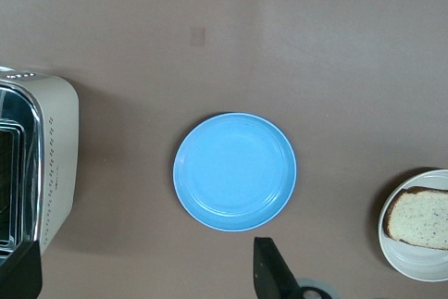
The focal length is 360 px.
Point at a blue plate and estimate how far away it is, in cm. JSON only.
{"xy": [234, 166], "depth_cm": 59.3}
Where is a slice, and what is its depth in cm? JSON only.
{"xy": [425, 217], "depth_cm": 59.1}
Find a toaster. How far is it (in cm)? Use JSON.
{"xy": [16, 117], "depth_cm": 40.0}
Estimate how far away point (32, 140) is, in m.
0.406
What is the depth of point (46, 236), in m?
0.463
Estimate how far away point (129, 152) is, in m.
0.595
